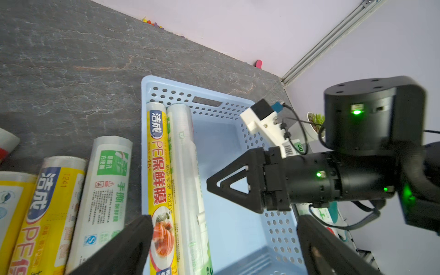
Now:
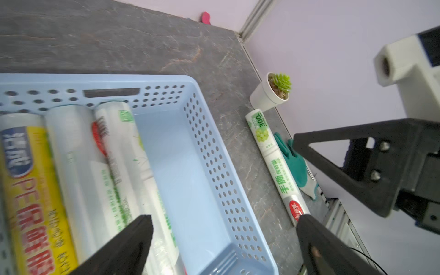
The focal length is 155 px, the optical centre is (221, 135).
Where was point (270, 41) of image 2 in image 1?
[309, 88]
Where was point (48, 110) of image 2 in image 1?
[171, 104]
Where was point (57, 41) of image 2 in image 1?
[172, 65]
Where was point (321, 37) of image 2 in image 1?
hidden
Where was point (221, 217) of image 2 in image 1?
[260, 220]
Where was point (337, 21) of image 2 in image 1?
hidden
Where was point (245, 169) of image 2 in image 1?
hidden
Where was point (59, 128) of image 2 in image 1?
[176, 116]
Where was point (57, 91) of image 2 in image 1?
[182, 94]
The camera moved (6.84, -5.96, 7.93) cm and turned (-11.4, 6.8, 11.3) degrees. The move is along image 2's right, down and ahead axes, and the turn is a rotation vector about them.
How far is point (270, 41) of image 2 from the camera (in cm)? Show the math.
In image 1: (309, 88)
Lens distortion: small, but non-square pixels can throw off triangulation
Depth ≈ 60.8 cm
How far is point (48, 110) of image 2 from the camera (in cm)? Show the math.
In image 1: (171, 104)
Lens distortion: small
Without the rotation = (171, 104) rotated by (11.4, -6.8, -11.3) degrees = (137, 82)
Parallax in x = 137 − 48 = 89 px
Pixels from centre = 137 − 221 = -84 px
Depth = (focal length × move right − pixels from centre × move ahead) ÷ parallax = (155 × 6.84 − (-84) × 7.93) ÷ 89 = (1060.2 − (-666.12)) ÷ 89 = 1726.32 ÷ 89 = 19.4 cm
